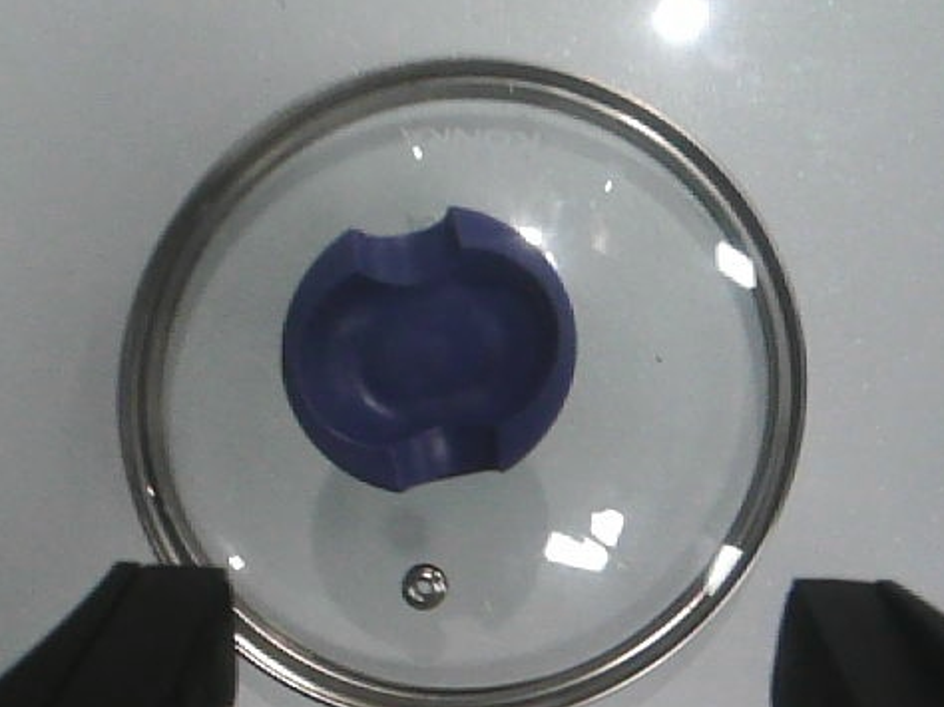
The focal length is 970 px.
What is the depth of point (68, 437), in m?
0.262
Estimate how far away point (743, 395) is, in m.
0.247
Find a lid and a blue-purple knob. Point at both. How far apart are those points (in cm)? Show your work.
Lid: pixel (323, 327), depth ≈ 20.6 cm
Blue-purple knob: pixel (429, 339), depth ≈ 20.9 cm
Gap in the image plane ≈ 2.2 cm
Depth gap = 20.9 - 20.6 = 0.3 cm
Straight-line distance = √(gap in the image plane² + depth gap²) = √(2.2² + 0.3²) = 2.2 cm
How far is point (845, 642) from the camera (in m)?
0.093
